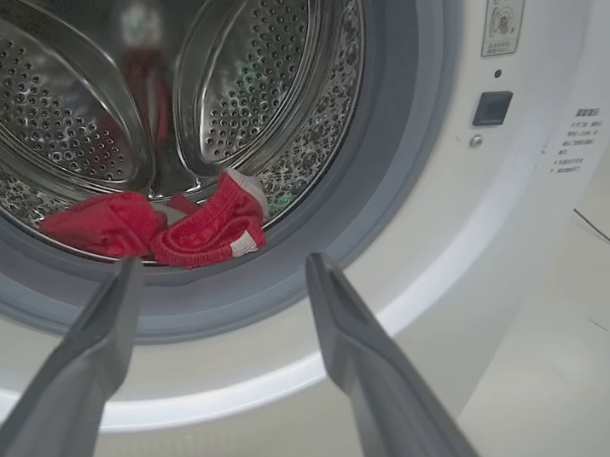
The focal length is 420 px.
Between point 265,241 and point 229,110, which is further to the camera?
point 229,110

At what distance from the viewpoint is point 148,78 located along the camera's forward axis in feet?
1.527

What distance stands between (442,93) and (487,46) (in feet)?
0.109

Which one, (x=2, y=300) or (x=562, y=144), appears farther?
(x=562, y=144)

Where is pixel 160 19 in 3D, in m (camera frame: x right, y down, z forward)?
(-0.157, -0.234, 0.433)

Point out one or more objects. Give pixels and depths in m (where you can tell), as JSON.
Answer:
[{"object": "clothes", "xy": [183, 231], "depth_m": 0.302}, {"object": "drum", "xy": [55, 90]}]

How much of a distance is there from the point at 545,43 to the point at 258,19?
0.317 meters

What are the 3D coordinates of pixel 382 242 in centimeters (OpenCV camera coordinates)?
(5.2, 1.0, 30.6)

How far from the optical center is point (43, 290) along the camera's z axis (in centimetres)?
22.0

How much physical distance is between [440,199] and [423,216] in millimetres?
16

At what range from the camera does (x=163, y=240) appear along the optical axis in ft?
0.966

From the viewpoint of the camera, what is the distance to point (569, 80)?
0.259 meters

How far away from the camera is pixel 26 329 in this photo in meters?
0.213

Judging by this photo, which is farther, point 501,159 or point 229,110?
point 229,110

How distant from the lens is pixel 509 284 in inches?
12.36

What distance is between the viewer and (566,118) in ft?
0.881

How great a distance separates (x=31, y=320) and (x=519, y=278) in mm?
312

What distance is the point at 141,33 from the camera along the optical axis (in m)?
0.434
